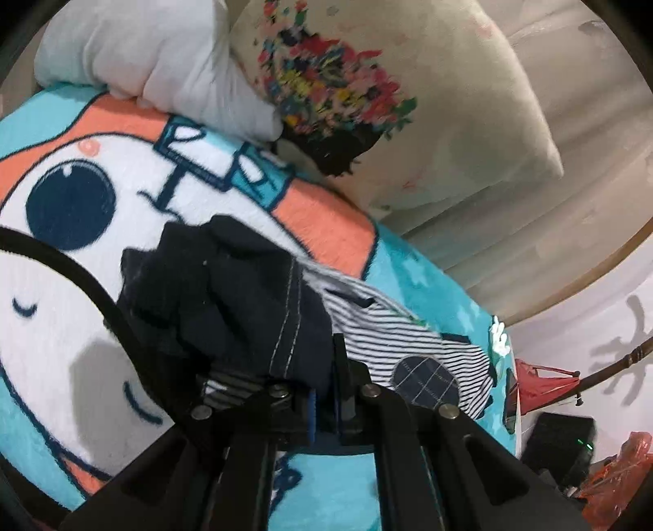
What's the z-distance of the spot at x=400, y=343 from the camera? 9.9 in
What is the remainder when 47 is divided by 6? The remainder is 5.
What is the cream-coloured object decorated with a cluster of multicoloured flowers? It is a pillow with a floral design.
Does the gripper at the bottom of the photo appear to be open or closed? The gripper appears to be closed.
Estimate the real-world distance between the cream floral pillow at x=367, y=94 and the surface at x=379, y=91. 0.4 in
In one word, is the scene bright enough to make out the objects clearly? Yes
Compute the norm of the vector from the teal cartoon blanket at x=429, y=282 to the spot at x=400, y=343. 6.0 in
